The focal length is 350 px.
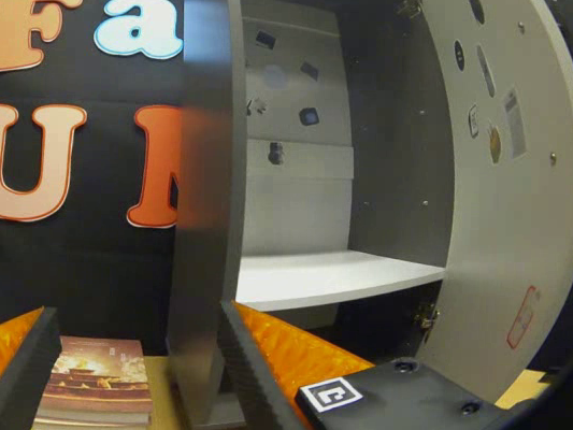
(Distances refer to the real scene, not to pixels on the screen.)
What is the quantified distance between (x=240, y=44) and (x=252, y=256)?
435mm

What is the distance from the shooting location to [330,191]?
73.0cm

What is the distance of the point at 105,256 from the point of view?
695 mm

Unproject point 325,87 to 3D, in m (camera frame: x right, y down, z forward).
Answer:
(0.104, -0.304, 0.721)

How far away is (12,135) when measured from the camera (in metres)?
0.578

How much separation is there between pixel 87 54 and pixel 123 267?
1.991 feet

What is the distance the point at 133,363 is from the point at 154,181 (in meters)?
0.447

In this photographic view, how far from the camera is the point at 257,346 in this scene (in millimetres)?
125

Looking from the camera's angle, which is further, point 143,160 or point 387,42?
point 143,160

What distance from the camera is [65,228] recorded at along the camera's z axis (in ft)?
2.132

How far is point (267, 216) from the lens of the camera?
0.670 metres

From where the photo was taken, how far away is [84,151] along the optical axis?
0.655 meters

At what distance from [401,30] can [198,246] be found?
0.565 meters

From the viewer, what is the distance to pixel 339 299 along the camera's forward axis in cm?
39.6

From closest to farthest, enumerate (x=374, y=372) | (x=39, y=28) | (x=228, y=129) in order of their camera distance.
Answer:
1. (x=374, y=372)
2. (x=228, y=129)
3. (x=39, y=28)

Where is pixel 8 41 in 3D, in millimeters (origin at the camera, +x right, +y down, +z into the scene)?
(-663, -497, 541)

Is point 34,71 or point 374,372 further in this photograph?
point 34,71

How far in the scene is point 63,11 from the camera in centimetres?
60.2

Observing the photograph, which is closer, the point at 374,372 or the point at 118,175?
the point at 374,372

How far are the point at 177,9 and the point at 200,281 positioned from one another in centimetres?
80.9

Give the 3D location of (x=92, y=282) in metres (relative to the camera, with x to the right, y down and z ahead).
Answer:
(-0.422, 0.193, 0.688)

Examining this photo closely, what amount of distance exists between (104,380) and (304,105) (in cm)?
68.4

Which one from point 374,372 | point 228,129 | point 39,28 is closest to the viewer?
point 374,372
